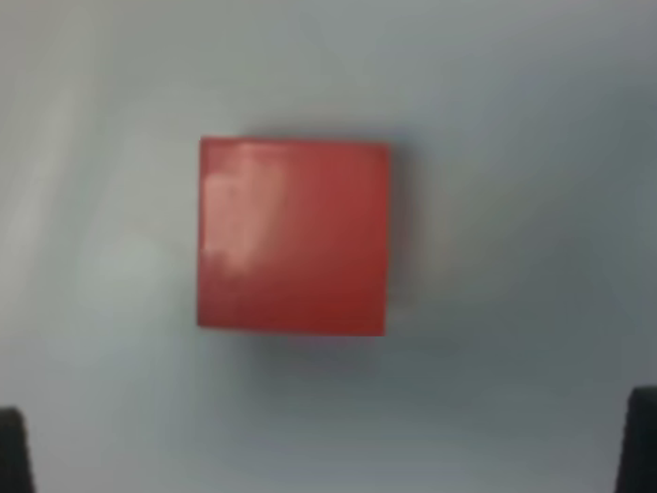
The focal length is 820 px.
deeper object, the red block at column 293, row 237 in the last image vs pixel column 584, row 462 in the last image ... pixel column 584, row 462 in the last image
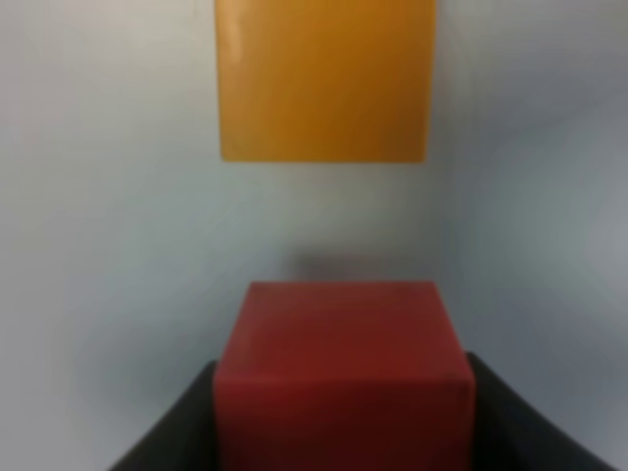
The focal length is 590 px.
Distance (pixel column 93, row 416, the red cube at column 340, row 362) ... 4.2 centimetres
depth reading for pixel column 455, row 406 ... 10.3 centimetres
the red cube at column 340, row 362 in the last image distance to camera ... 10.6 centimetres
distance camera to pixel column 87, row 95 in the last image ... 14.9 centimetres
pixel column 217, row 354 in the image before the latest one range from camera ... 21.5 centimetres
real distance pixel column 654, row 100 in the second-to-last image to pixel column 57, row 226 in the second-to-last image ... 15.4 centimetres
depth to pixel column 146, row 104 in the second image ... 15.1 centimetres
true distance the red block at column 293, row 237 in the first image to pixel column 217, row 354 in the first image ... 5.7 centimetres
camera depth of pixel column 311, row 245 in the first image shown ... 17.2 centimetres
